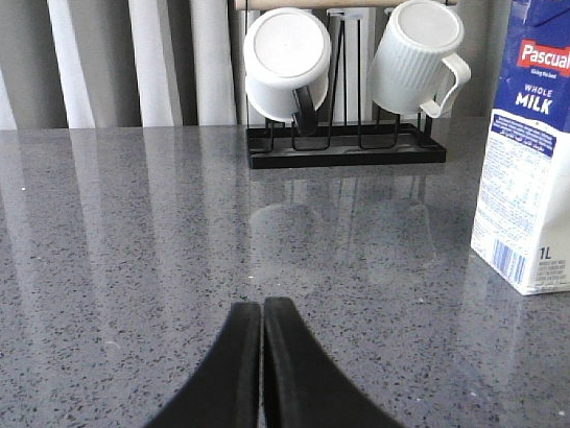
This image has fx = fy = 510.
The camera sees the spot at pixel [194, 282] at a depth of 35.2cm.
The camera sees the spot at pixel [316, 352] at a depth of 8.8cm.
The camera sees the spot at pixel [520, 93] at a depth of 32.3cm.
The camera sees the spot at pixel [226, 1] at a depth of 67.3cm.
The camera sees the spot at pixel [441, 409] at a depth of 25.0cm.
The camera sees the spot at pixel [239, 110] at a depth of 74.3cm.
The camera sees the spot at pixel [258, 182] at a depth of 52.8cm.
